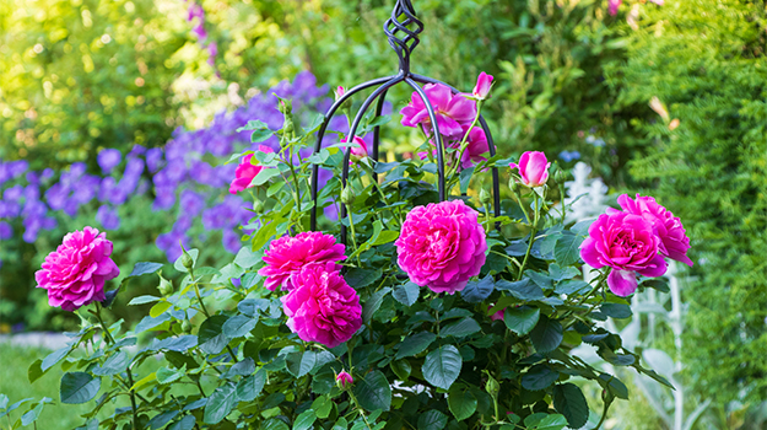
How far does the deep pink bloom at <442, 246> lie from the point of view of this shot? Measure in mm. Tell me briefly.

About 821 millimetres.

How far does the green leaf at <522, 289> lie from the point of view of this shot? Measure in mm. Tell me briefly.

About 875 millimetres.

How far does pixel <458, 222> lie from the point of view of this shot? Measure in mm. Tell me briefly.

About 838 millimetres.

How far does pixel <432, 274> lie from the point of view of this shot? Measure in mm. Tell me briefly.

About 833 millimetres.

How far does pixel <449, 253> lie from the point of view of this shot? Measure in mm. Tell me briefly.

About 826 millimetres.

